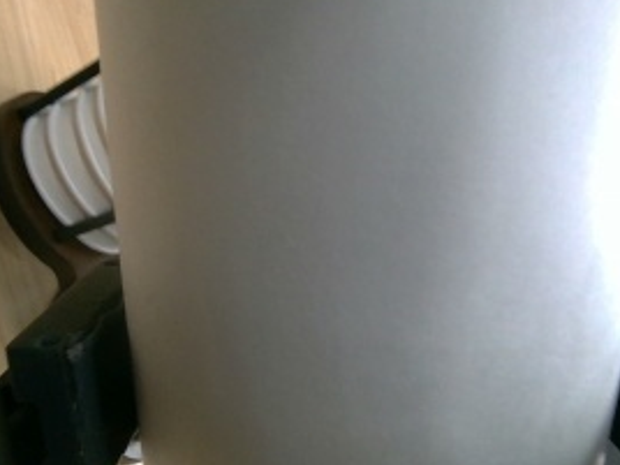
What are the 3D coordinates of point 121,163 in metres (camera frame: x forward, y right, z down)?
(0.062, -0.023, -0.008)

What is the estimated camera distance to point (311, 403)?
0.182 feet

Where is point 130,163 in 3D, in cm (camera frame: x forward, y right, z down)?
(6.0, -2.1, -0.8)

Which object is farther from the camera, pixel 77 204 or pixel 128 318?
pixel 77 204

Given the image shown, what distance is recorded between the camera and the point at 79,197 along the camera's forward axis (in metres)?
0.241

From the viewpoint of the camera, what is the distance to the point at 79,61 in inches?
14.08

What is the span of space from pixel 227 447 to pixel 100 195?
0.681 feet

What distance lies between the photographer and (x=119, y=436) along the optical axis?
0.075m

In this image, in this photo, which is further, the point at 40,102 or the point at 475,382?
the point at 40,102

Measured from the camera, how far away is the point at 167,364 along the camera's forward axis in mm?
63

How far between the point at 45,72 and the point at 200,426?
314mm

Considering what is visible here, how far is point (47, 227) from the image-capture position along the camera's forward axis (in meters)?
0.244

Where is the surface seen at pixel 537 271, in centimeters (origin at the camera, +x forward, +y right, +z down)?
(5.3, 2.4, 0.4)

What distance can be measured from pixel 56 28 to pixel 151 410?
35.1 centimetres

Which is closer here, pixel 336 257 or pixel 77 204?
pixel 336 257

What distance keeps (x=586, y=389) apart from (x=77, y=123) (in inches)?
9.40

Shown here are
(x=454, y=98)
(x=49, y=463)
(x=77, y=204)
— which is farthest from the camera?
(x=77, y=204)

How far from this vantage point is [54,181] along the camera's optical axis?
0.240 m

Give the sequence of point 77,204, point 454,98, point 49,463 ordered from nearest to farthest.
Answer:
point 454,98, point 49,463, point 77,204

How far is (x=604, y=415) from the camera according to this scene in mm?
65

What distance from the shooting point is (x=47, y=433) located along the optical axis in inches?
2.56

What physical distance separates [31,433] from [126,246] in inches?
1.05

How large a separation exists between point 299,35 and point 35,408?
0.185 ft
